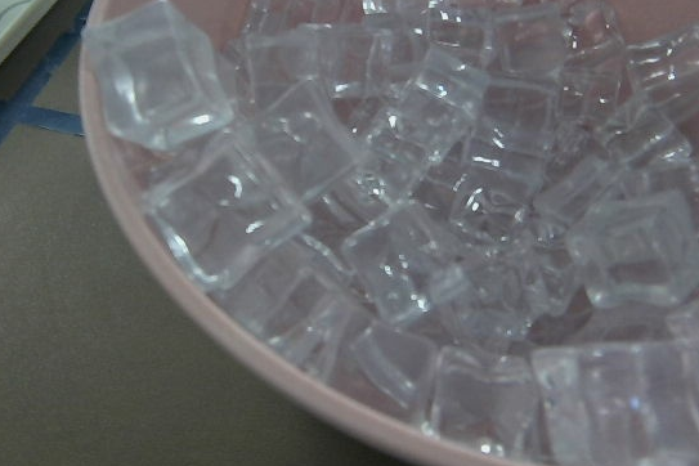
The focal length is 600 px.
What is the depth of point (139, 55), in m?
0.137
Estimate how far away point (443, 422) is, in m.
0.114
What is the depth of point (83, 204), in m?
0.219
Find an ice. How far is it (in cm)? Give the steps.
Pixel: (164, 101)
Opposite edges: (129, 13), (183, 143)
Span in pixels = sqrt((183 - 129)^2 + (143 - 13)^2) = 141 px
Physical span: about 3.3 cm
Depth = focal length * physical span / span in pixels = 600 * 3.3 / 141 = 14.0 cm
